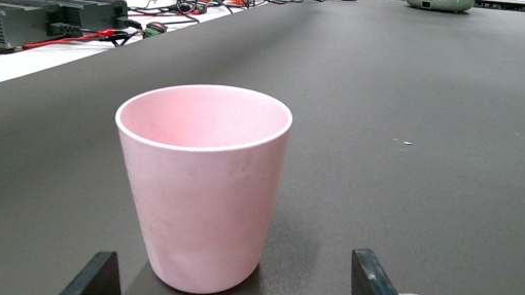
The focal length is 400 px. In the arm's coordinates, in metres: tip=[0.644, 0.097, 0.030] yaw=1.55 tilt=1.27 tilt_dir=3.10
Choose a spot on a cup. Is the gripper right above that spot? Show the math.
Cup: at (203, 185)
Where the gripper would land: (237, 277)
Error right in the image: about -0.013 m
Error up in the image: about 0.003 m
Image right, in the arm's axes = (cos(yaw), sin(yaw)) = (cos(1.55), sin(1.55)) = (0.021, 1.000)
Image up, in the arm's axes = (-sin(yaw), cos(yaw)) = (-1.000, 0.021)
Move = error right * image right + error up * image up = -0.013 * (0.021, 1.000) + 0.003 * (-1.000, 0.021) = (-0.003, -0.013) m
Goal = tip + move = (0.644, 0.097) + (-0.003, -0.013) = (0.641, 0.084) m
Length of the move = sqrt((-0.003)^2 + (-0.013)^2) = 0.013 m
Lined up (within 0.02 m)? 0.013 < 0.02, so yes
